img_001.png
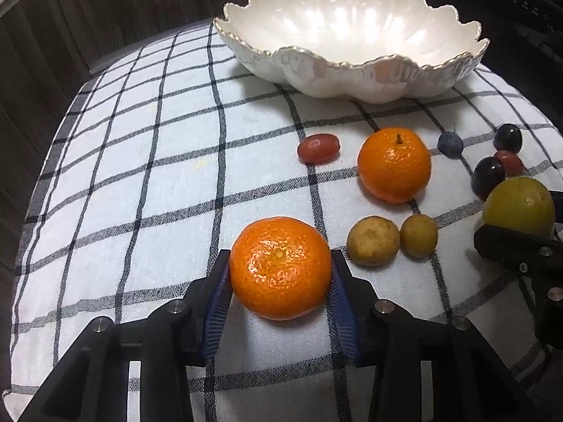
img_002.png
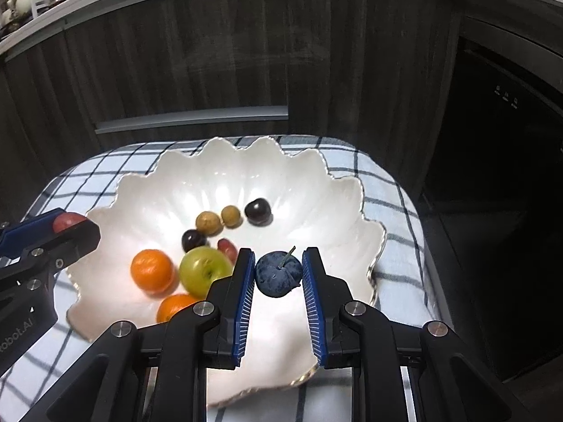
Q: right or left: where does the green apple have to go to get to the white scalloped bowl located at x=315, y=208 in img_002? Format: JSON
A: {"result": "right"}
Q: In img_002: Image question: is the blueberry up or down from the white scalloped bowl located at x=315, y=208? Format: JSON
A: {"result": "down"}
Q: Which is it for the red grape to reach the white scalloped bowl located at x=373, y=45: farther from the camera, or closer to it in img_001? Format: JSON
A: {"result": "farther"}
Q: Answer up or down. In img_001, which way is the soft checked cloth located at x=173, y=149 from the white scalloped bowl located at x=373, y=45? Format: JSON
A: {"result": "down"}
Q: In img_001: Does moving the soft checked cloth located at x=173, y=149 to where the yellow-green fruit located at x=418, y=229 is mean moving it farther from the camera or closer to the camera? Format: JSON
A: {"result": "closer"}
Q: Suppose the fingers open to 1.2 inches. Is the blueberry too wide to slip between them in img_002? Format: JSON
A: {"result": false}
